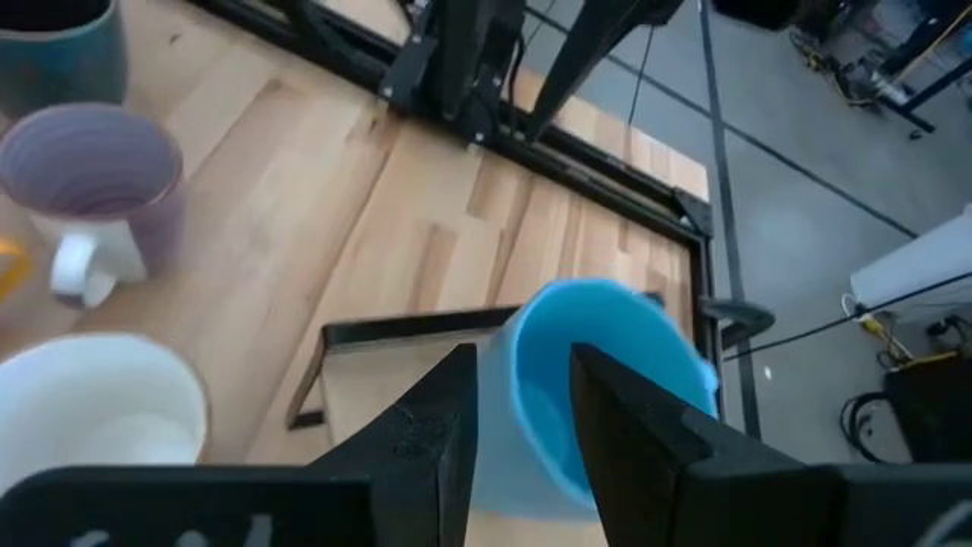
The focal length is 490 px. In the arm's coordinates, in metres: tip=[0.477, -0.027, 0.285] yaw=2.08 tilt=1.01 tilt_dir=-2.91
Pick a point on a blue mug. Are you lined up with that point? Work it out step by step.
Blue mug: at (63, 35)
Going straight down, the gripper lands at: (324, 524)
Gap right in the picture ≈ -0.223 m
Gap up in the picture ≈ 0.247 m
Picture right, in the arm's axes = (cos(yaw), sin(yaw)) = (cos(2.08), sin(2.08)) = (-0.487, 0.873)
Picture up, in the arm's axes = (-sin(yaw), cos(yaw)) = (-0.873, -0.487)
Move = gap right × picture right + gap up × picture up = -0.223 × (-0.487, 0.873) + 0.247 × (-0.873, -0.487) = (-0.107, -0.315) m
Goal = tip + move = (0.477, -0.027) + (-0.107, -0.315) = (0.370, -0.342) m
Distance to move = √((-0.107)² + (-0.315)²) = 0.333 m
Lined up (within 0.02 m)? 0.333 ≥ 0.02, so no
